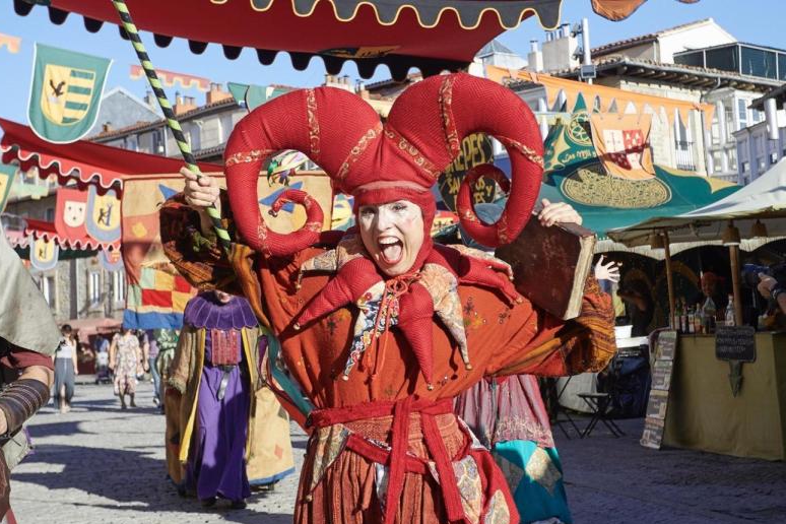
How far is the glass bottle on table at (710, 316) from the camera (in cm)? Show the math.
Opposite edges: (709, 296), (708, 333)
True size ≈ 37.3 cm
Size in pixels = √((709 - 708)² + (333 - 296)²) = 37 px
Focal length ≈ 1100 px
Distance from the camera = focal length · true size / size in pixels = 1100 · 37.3 / 37 = 1108.9 cm
